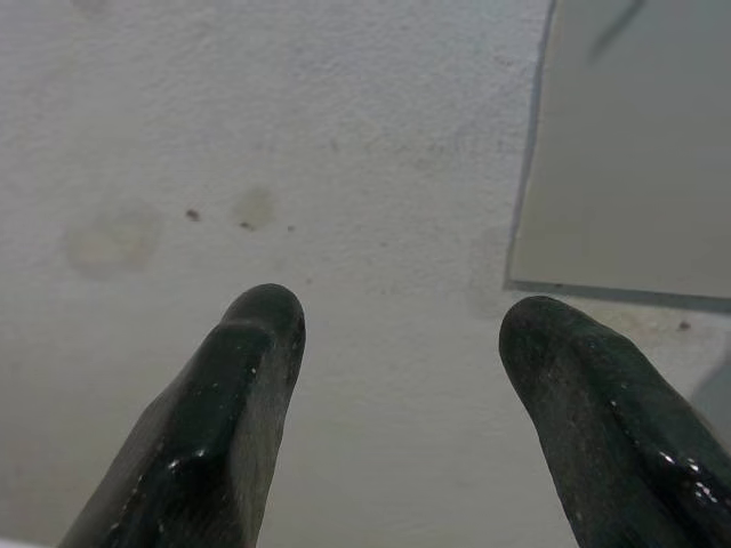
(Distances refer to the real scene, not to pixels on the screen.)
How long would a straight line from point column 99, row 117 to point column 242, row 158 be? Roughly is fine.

0.09m.

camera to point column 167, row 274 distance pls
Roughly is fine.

0.31m.

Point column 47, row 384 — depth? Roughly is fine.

0.37m.

